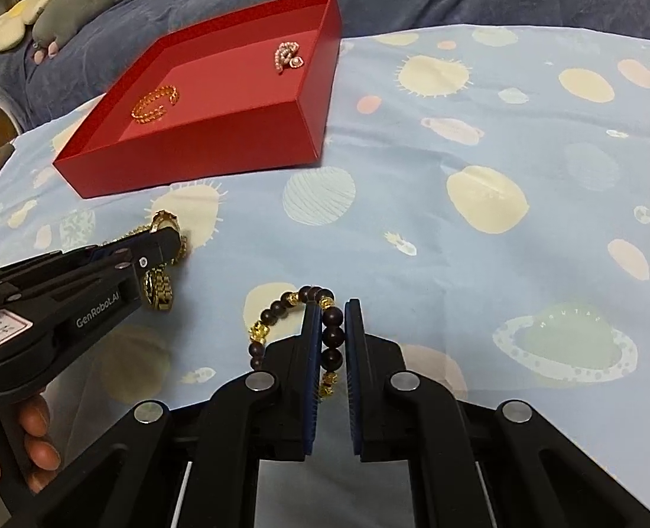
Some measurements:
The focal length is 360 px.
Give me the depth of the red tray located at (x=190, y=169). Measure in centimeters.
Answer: 24.2 cm
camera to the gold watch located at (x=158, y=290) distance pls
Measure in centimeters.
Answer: 19.4 cm
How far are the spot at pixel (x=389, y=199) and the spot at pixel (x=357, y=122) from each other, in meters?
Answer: 0.077 m
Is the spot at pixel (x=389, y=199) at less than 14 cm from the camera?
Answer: no
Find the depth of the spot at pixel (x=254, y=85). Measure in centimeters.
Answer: 31.2 cm
